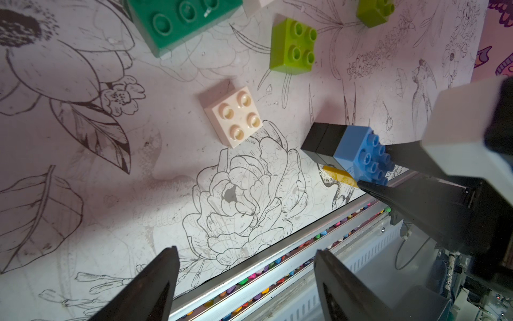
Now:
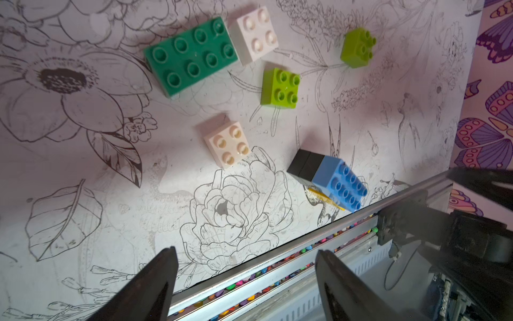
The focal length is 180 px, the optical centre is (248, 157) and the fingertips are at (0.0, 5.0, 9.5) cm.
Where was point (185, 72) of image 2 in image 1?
[177, 15]
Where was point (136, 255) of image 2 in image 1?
[132, 255]
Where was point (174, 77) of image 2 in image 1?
[162, 21]
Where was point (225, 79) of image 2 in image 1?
[227, 34]
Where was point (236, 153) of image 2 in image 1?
[245, 126]
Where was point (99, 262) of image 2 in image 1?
[85, 268]
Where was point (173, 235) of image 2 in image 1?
[174, 229]
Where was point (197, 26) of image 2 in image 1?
out of view
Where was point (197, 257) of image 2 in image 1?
[205, 252]
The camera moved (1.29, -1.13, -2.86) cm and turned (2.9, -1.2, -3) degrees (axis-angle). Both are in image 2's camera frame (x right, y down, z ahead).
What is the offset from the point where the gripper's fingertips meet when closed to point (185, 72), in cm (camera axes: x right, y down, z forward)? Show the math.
Same point in image 1: (177, 15)
Lens distortion: small
Corrected for the turn = (177, 15) rotated by (-2.9, 1.2, 3) degrees = (191, 27)
Shift in y = 27 − 72 = -45 px
Pixels from centre = 27 − 157 = -130 px
Depth = (focal length × move down − pixels from centre × move ahead) / shift = (180 × (-1.13) − (-130) × (-2.86)) / (-45) = (-203.4 − 371.8) / (-45) = -575.2 / (-45) = 12.8 cm
Right of the camera ≈ -4.5 cm
Down from the camera ≈ -5.7 cm
Offset = (right, down, depth) − fingertips = (-4.5, -5.7, 12.8) − (0.0, 5.0, 9.5) = (-4.5, -10.7, 3.3) cm
Would the fingertips close on that exact spot? no
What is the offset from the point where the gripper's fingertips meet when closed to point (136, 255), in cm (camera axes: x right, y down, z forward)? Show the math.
Same point in image 1: (132, 255)
Lens distortion: small
Corrected for the turn = (132, 255) rotated by (-2.9, 1.2, 3) degrees = (129, 259)
Shift in x = 129 − 136 = -7 px, too small to triangulate
Depth ≈ 15.7 cm
Right of the camera ≈ -9.8 cm
Down from the camera ≈ 8.0 cm
Offset = (right, down, depth) − fingertips = (-9.8, 8.0, 15.7) − (0.0, 5.0, 9.5) = (-9.8, 3.0, 6.2) cm
Would the fingertips close on that exact spot? no
